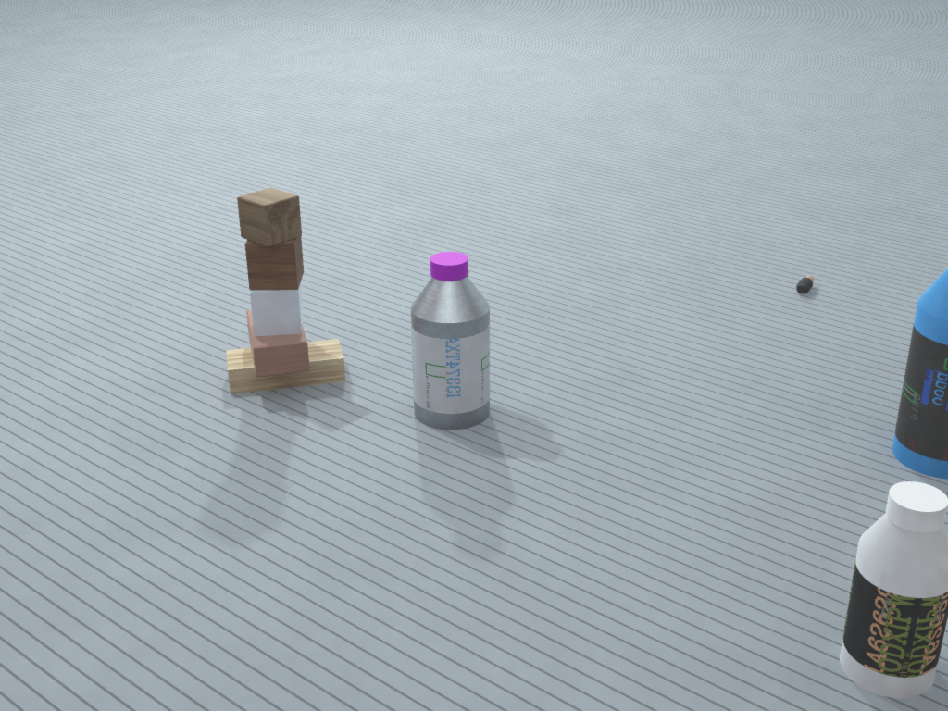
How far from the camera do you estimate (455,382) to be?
2.960 ft

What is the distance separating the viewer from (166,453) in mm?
891

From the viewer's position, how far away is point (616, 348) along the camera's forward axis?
105.7 centimetres

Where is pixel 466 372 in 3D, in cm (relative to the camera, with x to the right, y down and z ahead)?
(-0.6, 1.4, 90.1)

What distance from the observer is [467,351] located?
893 millimetres

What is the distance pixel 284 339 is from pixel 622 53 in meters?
1.56

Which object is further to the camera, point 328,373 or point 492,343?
point 492,343

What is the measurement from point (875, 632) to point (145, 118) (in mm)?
1541

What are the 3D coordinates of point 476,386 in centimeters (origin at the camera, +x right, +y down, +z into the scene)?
(0.2, 2.5, 91.2)

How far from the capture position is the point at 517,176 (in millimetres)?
1554

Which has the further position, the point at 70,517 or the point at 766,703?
the point at 70,517

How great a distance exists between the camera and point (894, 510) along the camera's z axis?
2.003 ft

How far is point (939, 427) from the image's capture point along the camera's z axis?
834 millimetres

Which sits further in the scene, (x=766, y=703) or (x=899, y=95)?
(x=899, y=95)

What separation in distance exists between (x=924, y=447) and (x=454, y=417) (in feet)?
1.17

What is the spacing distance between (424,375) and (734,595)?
307 mm

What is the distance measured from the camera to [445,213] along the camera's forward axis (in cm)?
141.4

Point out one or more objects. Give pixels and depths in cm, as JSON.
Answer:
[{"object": "bottle", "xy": [450, 347], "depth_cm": 88.9}]
